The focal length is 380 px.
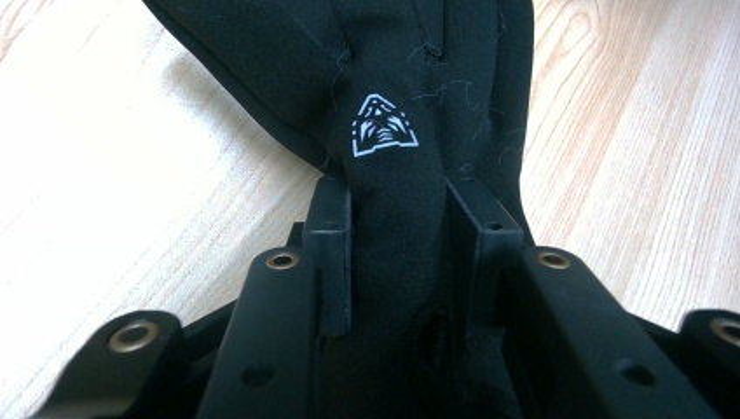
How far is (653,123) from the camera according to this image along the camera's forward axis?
6.39 inches

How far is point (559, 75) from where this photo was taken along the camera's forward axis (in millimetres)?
156

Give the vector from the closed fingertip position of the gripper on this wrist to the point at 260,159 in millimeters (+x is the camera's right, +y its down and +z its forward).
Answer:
(-43, -23, 1)

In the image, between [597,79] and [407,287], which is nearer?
[407,287]

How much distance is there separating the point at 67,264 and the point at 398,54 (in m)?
0.103

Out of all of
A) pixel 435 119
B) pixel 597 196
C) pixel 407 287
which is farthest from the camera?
pixel 597 196

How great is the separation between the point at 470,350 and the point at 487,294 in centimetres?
1.6

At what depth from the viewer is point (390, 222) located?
0.090m

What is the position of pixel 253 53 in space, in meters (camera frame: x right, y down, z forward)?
(-0.030, -0.040, 0.097)

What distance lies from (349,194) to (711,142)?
0.176m

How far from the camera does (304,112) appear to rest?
0.104m

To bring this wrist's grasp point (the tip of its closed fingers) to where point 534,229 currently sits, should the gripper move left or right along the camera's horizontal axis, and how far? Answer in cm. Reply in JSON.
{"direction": "right", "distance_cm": 4.8}

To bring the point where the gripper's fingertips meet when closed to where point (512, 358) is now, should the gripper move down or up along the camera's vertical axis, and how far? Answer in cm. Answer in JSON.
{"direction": "down", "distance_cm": 2.3}

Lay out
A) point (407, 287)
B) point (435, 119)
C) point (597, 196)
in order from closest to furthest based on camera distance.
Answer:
point (407, 287) < point (435, 119) < point (597, 196)

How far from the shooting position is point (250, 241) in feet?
0.352

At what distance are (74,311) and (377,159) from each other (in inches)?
3.31

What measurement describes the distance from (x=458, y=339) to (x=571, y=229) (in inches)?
2.86

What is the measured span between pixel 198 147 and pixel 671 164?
183 mm

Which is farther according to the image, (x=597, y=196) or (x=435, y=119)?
(x=597, y=196)

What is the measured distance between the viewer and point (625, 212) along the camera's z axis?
0.144 metres

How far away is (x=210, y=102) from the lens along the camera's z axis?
0.116 m

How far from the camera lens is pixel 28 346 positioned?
89 millimetres

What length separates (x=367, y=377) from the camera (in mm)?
87

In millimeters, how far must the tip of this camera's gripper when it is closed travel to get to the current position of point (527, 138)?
67

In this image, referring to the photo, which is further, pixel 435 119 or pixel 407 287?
pixel 435 119

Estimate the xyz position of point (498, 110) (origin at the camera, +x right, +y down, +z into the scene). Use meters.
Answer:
(0.043, -0.033, 0.126)

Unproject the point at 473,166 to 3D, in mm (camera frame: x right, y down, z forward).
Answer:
(32, -13, 118)
